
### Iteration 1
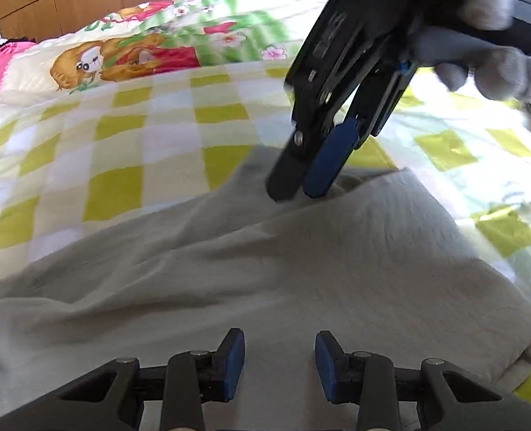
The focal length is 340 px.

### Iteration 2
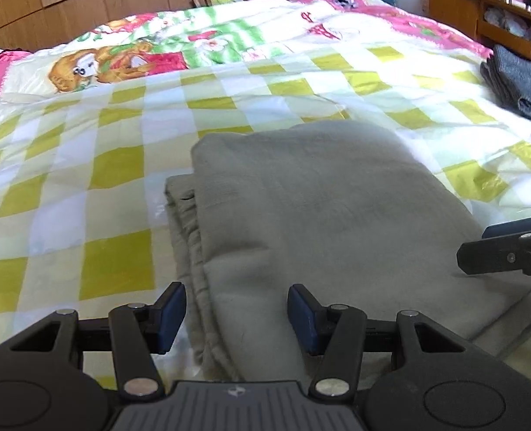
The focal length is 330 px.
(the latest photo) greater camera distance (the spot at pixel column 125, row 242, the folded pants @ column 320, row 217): The spot at pixel column 125, row 242
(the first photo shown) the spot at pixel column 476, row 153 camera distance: 0.31 m
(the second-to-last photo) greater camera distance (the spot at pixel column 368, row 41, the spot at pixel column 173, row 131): The spot at pixel column 173, row 131
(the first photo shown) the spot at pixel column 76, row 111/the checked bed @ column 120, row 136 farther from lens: The spot at pixel column 76, row 111
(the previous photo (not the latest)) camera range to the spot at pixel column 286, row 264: 0.20 m
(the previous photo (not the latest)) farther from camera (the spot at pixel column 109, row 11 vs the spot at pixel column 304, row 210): The spot at pixel column 109, row 11
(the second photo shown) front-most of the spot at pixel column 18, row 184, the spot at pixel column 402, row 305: The spot at pixel column 402, row 305
